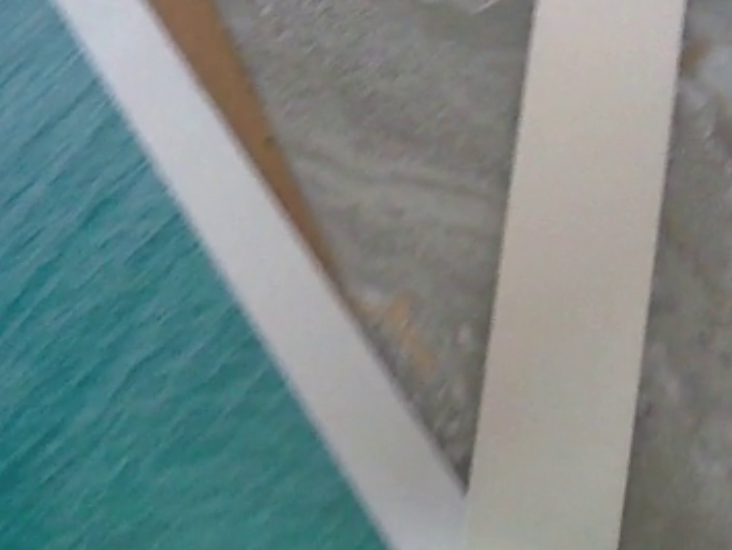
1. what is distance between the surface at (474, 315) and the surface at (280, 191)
0.044 m
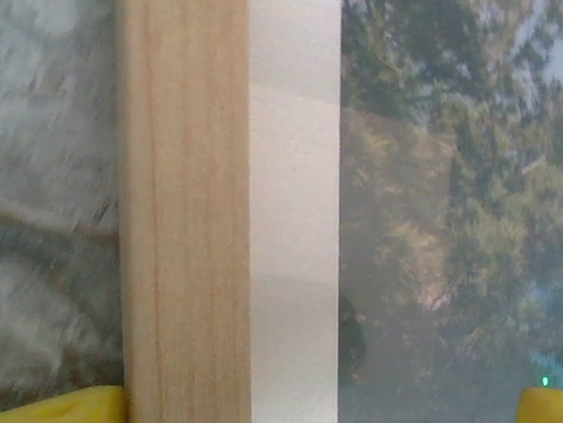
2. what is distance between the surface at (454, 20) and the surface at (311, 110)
0.048 m
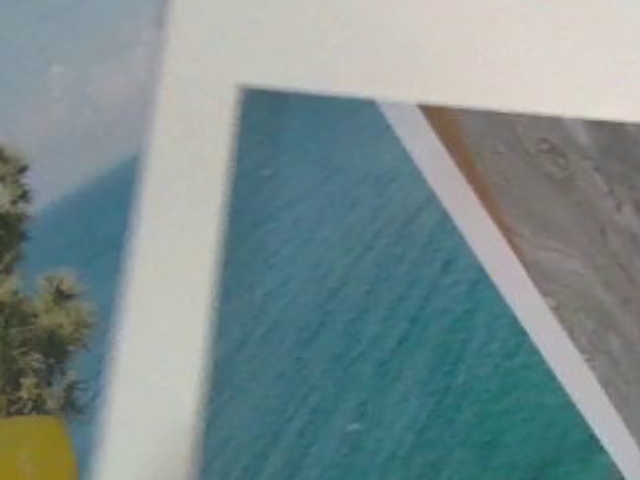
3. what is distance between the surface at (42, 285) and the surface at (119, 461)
0.051 m
